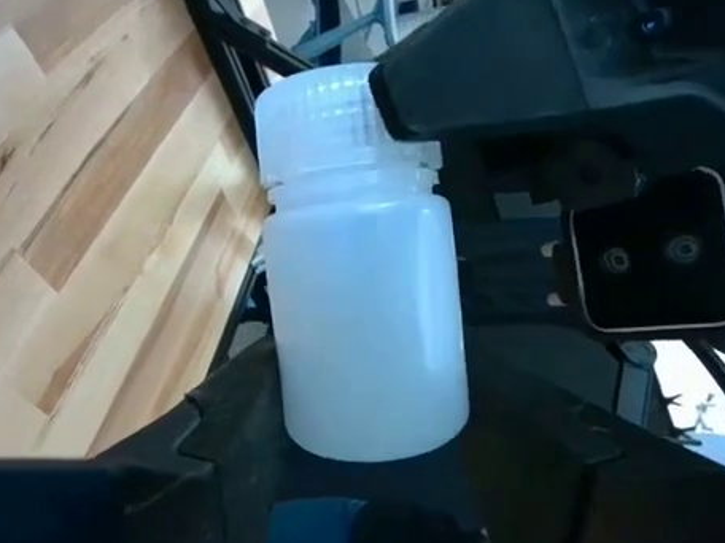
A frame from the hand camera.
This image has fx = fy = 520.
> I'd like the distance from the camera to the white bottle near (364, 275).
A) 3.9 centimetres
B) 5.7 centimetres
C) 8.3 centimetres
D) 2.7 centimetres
C)
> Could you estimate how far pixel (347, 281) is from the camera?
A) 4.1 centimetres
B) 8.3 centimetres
B)
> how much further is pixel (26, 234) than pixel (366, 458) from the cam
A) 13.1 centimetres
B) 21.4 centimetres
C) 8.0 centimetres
B)
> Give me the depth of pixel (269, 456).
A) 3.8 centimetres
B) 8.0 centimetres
B)
